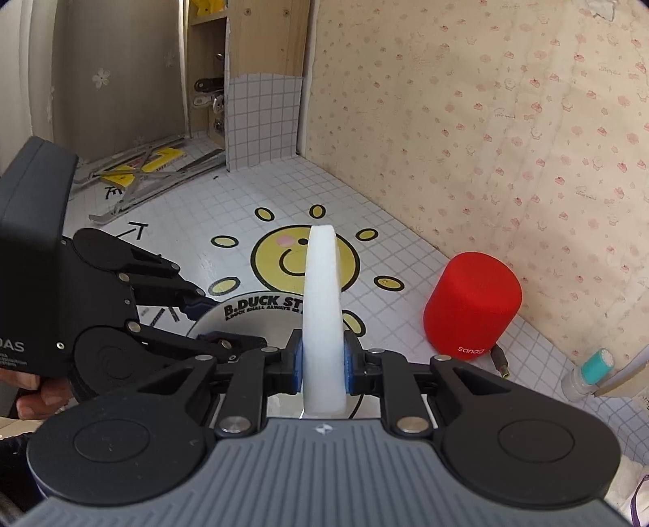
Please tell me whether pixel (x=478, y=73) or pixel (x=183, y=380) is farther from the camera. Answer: Pixel (x=478, y=73)
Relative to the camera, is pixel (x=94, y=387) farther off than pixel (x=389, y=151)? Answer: No
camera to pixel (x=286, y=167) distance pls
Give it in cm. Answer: 49.5 cm
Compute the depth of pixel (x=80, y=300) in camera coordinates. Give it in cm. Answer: 11.6 cm
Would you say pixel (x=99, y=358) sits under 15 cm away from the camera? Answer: Yes
